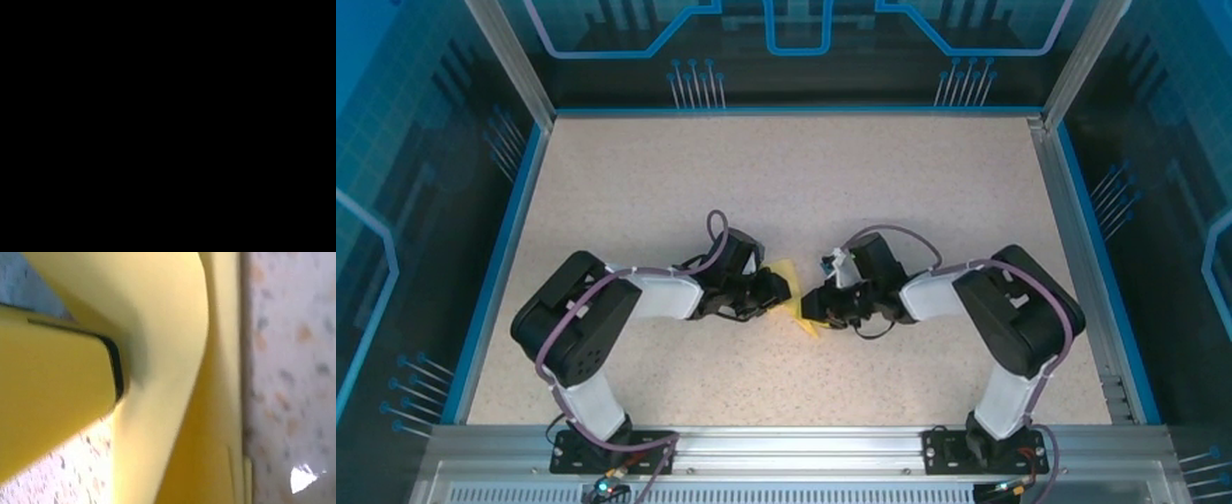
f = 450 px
The range from the camera to the paper at (189, 483) is 0.09 metres.
The range from the camera to point (207, 271) is 0.08 metres.
The camera sees point (79, 291) at a depth of 0.10 metres.
The Euclidean distance from the paper at (189, 483) to point (1, 435) measures 0.04 metres.
Between point (162, 486) and point (1, 435), the one that lies farther from the camera is point (162, 486).
